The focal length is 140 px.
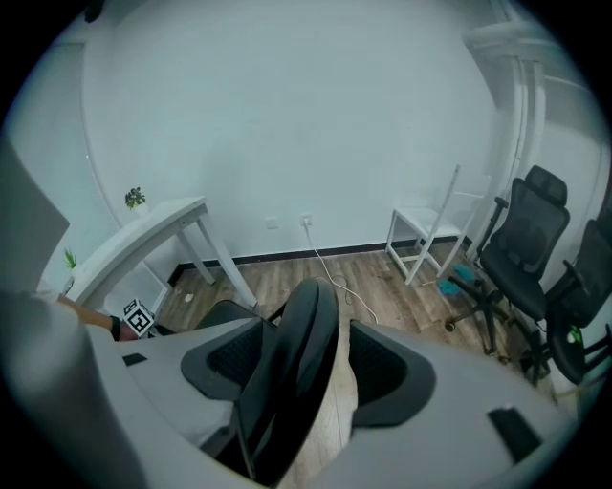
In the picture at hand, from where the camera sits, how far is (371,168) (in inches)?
32.48

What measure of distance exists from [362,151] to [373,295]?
953mm

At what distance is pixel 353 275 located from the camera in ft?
3.553

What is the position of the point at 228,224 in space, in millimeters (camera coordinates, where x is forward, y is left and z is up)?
(1029, 600, 195)

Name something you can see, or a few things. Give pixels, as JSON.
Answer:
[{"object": "white chair", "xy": [429, 230]}, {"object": "backrest", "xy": [301, 335]}]

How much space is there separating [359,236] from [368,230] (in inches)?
3.61

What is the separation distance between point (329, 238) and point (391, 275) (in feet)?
1.913

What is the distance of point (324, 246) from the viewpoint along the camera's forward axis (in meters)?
1.208

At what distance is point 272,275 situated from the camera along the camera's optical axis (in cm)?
114.9

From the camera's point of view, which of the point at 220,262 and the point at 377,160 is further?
the point at 377,160

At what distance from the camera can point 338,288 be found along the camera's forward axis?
3.290 ft

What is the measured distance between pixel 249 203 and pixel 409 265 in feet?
4.463

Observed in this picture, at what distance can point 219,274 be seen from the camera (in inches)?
47.13

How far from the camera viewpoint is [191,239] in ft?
3.541

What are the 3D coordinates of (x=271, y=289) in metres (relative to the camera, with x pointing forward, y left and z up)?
(1.045, 0.260, -0.297)

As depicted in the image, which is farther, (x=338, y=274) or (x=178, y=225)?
(x=338, y=274)

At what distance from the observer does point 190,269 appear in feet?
4.163

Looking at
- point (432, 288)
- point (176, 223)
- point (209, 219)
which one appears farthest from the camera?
point (432, 288)
